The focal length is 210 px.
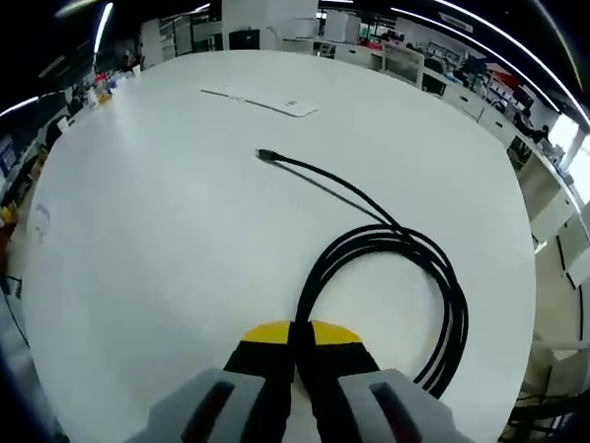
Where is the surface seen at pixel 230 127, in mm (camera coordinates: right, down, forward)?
(-96, -140, 278)

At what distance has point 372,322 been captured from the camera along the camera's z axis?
0.132 meters

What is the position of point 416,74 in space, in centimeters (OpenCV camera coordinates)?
(99.4, -124.4, 118.2)

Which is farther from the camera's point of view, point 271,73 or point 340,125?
point 271,73

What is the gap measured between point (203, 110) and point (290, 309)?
0.368 m

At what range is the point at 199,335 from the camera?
0.395 ft

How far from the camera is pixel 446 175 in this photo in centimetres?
24.5

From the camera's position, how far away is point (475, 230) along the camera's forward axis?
0.187 metres

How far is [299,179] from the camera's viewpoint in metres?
0.214

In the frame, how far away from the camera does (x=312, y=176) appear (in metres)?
0.218

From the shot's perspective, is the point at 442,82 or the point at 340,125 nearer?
the point at 340,125

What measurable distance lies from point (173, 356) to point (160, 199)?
0.159 metres

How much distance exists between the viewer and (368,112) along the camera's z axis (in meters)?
0.337

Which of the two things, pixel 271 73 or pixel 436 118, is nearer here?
pixel 436 118

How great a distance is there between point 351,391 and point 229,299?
4.45 inches

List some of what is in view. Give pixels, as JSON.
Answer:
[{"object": "coiled black Type-C cable", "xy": [408, 254]}]

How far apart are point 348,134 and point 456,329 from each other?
0.894 ft

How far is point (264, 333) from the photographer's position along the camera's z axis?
9.1 centimetres
